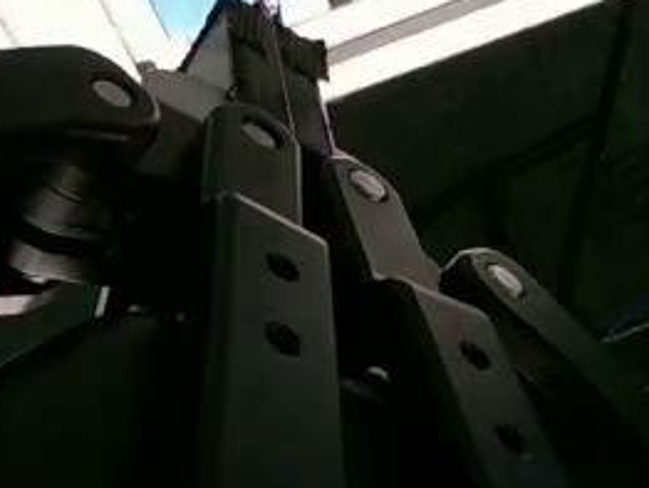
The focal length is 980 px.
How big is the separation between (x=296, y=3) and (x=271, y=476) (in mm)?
312

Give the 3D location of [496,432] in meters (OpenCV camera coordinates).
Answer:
(0.015, 0.016, 0.090)

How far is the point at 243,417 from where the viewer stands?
74 mm

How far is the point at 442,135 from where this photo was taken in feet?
4.424

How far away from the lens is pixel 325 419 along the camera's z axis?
0.263 ft

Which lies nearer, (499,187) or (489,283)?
(489,283)

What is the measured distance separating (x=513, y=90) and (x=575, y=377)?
1240mm

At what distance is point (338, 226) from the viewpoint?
120 mm

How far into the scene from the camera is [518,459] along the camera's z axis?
0.087 meters

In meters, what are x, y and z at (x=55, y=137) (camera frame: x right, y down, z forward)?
(-0.028, -0.011, 0.100)

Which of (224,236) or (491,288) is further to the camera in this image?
(491,288)

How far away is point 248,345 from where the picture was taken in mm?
82

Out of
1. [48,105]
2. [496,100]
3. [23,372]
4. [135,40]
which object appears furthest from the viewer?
[496,100]

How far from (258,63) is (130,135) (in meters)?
0.047

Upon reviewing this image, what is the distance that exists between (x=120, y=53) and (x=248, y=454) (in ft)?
1.061

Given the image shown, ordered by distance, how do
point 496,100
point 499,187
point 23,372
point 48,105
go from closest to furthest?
point 23,372
point 48,105
point 496,100
point 499,187

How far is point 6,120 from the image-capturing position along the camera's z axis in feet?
0.314

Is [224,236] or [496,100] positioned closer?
[224,236]

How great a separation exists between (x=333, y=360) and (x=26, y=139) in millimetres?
38

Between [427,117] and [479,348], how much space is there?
4.098ft

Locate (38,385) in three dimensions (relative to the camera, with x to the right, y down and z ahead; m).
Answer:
(-0.023, 0.011, 0.077)

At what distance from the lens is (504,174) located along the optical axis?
54.83 inches

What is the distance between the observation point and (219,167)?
0.110 meters
